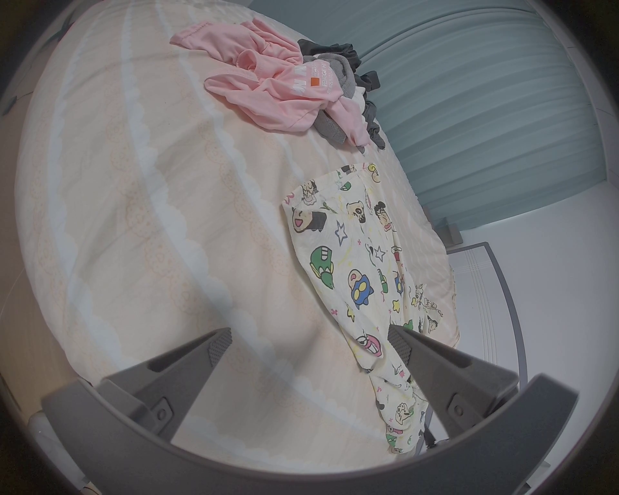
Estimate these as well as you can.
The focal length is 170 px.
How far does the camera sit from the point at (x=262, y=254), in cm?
13.8cm
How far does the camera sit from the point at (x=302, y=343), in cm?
14.2cm
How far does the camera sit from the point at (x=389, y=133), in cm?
112.7cm
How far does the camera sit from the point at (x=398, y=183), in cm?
67.2cm
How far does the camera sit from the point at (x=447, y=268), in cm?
64.9cm
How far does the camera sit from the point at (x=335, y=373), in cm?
15.8cm
